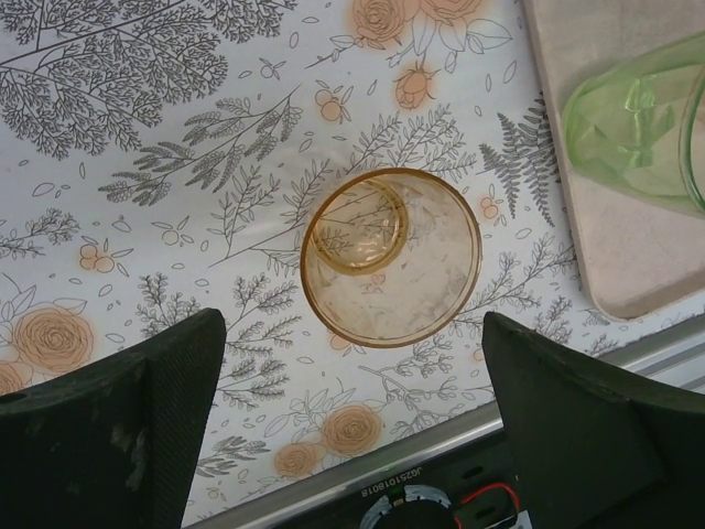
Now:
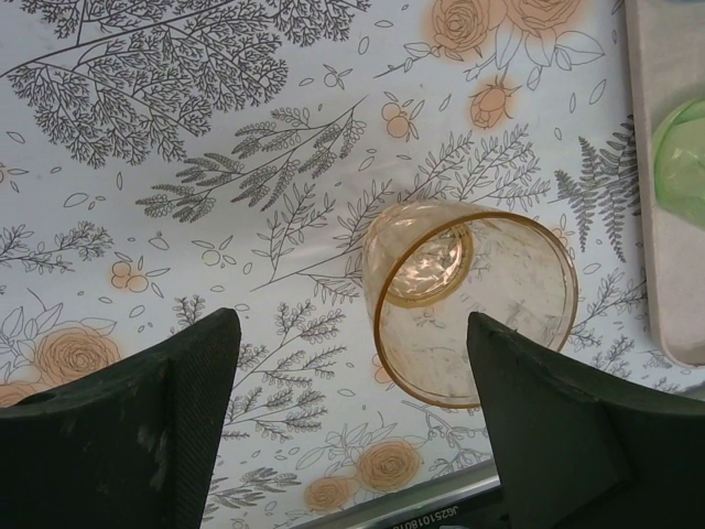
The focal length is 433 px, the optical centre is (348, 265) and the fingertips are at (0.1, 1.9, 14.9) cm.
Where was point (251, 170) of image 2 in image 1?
[201, 155]
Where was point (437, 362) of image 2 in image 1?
[387, 326]
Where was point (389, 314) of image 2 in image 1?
[338, 283]
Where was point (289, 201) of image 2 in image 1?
[237, 182]
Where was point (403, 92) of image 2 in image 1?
[333, 79]
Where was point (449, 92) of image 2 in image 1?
[375, 77]
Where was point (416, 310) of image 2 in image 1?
[362, 277]
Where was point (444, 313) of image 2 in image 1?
[387, 279]
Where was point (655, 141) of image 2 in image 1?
[566, 112]
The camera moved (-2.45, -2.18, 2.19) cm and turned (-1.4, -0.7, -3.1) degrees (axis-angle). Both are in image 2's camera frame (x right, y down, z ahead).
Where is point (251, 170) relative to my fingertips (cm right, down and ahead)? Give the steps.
In image 1: (201, 155)
Lens distortion: small
Without the rotation = (201, 155) rotated by (1.4, 0.7, 3.1) degrees = (212, 136)
Shift in x = 212 - 251 = -39 px
Pixels from centre = 212 - 348 = -136 px
Depth = (focal length * move right - pixels from centre * move ahead) / shift = (433 * (-2.45) - (-136) * 2.19) / (-39) = (-1060.85 - (-297.84)) / (-39) = -763.01 / (-39) = 19.6 cm
Right of the camera = (x - centre x) * depth / focal length = (251 - 348) * 19.6 / 433 = -4.4 cm
Down from the camera = (y - centre y) * depth / focal length = (170 - 265) * 19.6 / 433 = -4.3 cm
Offset = (right, down, depth) - fingertips = (-4.4, -4.3, 19.6) - (0.1, 1.9, 14.9) = (-4.5, -6.2, 4.7) cm
Between the fingers? no
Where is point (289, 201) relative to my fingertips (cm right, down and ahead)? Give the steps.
In image 1: (237, 182)
Lens distortion: small
Without the rotation = (237, 182) rotated by (1.4, 0.7, 3.1) degrees = (247, 165)
Shift in x = 247 - 289 = -42 px
Pixels from centre = 247 - 348 = -101 px
Depth = (focal length * move right - pixels from centre * move ahead) / shift = (433 * (-2.45) - (-101) * 2.19) / (-42) = (-1060.85 - (-221.19)) / (-42) = -839.66 / (-42) = 20.0 cm
Right of the camera = (x - centre x) * depth / focal length = (289 - 348) * 20.0 / 433 = -2.7 cm
Down from the camera = (y - centre y) * depth / focal length = (201 - 265) * 20.0 / 433 = -3.0 cm
Offset = (right, down, depth) - fingertips = (-2.7, -3.0, 20.0) - (0.1, 1.9, 14.9) = (-2.8, -4.9, 5.1) cm
Between the fingers? no
